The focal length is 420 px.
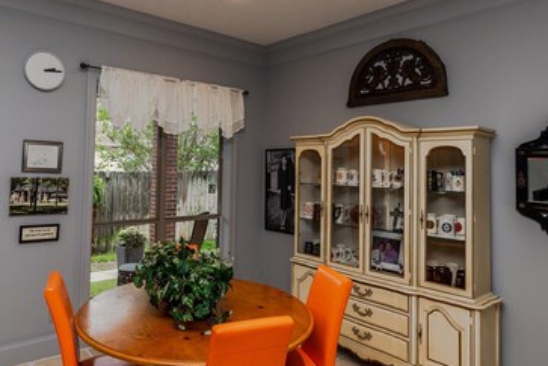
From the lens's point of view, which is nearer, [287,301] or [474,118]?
[287,301]

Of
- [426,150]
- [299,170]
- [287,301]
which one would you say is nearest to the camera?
[287,301]

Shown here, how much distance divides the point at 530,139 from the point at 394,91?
1.06m

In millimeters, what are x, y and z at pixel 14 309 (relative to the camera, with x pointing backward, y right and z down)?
(-3078, -1981, 960)

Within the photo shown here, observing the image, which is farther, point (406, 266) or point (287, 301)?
point (406, 266)

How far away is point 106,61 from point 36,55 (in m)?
0.59

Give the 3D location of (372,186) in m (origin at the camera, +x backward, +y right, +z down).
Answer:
(-3.46, 0.74, 0.02)

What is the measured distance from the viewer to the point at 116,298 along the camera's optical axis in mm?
2507

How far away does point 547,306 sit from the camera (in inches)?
120

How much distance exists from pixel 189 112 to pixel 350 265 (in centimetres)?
201

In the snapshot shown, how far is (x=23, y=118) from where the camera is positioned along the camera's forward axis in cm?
302

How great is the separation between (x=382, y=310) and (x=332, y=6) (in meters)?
2.45

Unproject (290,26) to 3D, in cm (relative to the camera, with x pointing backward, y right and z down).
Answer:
(-406, 15, -152)

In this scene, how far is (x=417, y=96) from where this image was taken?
358 centimetres

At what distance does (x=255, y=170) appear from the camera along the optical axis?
4.78 meters

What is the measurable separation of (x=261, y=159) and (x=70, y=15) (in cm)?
247

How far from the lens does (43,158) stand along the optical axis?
10.2 feet

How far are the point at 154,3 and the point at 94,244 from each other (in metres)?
2.16

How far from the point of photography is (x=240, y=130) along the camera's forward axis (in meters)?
4.61

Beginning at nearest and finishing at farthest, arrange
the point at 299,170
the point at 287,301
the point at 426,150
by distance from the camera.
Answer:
the point at 287,301
the point at 426,150
the point at 299,170

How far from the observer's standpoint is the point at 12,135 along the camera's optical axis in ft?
9.77

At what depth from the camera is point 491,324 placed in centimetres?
312

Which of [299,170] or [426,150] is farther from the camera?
[299,170]
